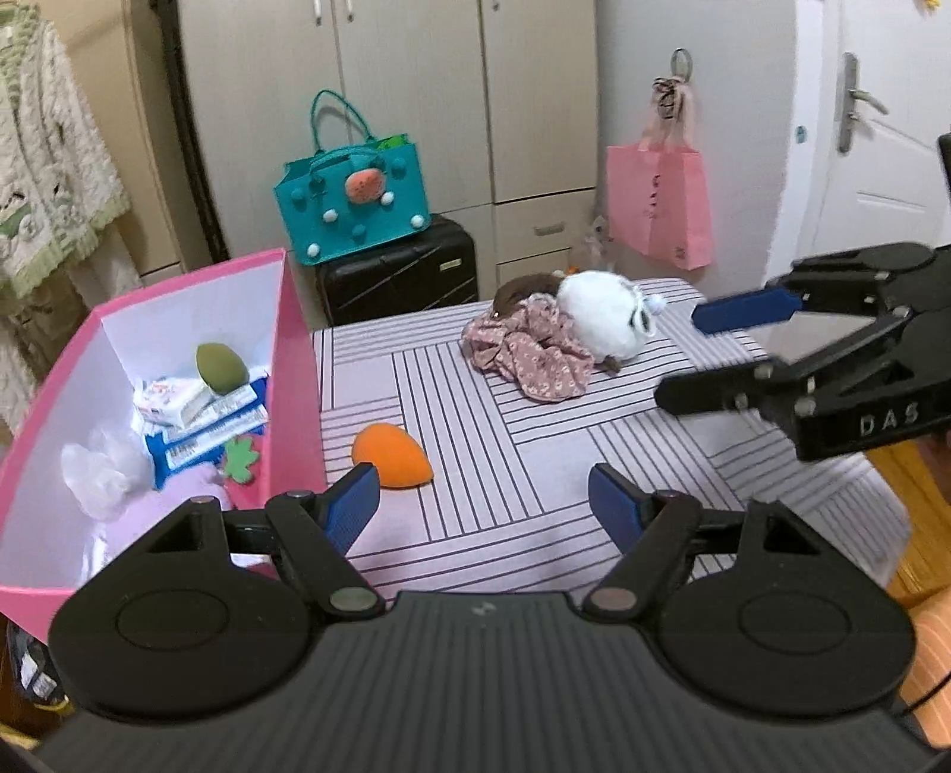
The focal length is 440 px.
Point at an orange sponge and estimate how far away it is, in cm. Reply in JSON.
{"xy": [397, 457], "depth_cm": 26.4}
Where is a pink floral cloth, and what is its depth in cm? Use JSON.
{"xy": [533, 347], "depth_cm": 33.2}
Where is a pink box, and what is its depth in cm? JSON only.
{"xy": [242, 304], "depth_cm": 34.1}
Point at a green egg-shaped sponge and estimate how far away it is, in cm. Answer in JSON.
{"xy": [223, 368], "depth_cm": 33.8}
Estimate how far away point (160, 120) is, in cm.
79.5
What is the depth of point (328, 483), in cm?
28.2
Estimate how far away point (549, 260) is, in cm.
133.4
